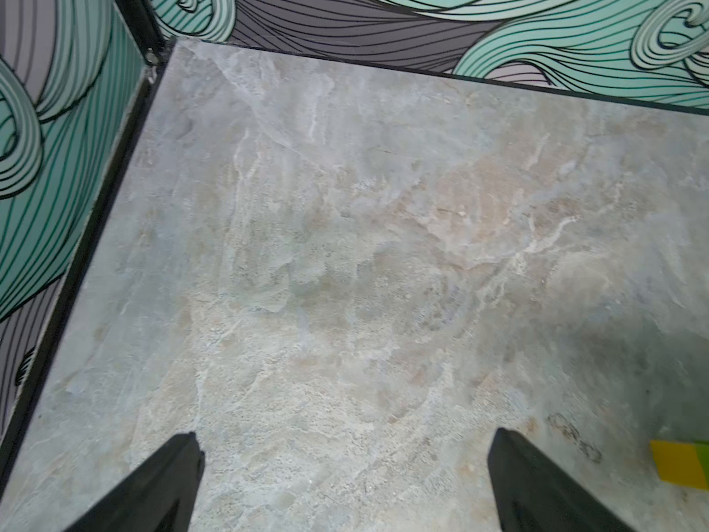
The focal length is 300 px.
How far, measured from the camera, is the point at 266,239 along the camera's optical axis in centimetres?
32.9

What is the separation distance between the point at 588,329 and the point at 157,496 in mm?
399

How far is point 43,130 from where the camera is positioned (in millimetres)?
294

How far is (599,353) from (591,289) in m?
0.067

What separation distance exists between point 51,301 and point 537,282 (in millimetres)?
530

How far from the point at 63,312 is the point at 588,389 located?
0.539m

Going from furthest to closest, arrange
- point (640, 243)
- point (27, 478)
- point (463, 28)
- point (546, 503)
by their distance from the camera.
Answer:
point (463, 28), point (640, 243), point (27, 478), point (546, 503)

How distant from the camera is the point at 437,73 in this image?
47.6 centimetres

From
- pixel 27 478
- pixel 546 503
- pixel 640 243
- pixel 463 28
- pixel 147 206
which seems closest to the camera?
pixel 546 503

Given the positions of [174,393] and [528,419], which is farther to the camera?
[528,419]

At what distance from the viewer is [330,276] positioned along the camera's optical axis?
323 mm

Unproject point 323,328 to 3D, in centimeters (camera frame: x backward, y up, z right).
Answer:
(-30.2, -5.9, -3.2)

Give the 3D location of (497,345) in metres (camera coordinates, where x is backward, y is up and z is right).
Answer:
(-0.316, -0.077, 0.146)

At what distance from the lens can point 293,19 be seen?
16.89 inches

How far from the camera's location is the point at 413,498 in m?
0.259

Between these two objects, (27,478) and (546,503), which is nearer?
(546,503)

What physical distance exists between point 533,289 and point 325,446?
268mm

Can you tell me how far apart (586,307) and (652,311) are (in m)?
0.079

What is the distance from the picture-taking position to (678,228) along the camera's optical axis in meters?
0.401

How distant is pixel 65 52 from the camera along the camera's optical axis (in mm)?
315

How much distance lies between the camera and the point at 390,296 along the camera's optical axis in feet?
1.058

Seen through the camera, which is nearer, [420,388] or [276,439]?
[276,439]

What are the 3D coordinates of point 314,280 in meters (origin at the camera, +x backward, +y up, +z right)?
(-0.319, -0.015, -0.043)
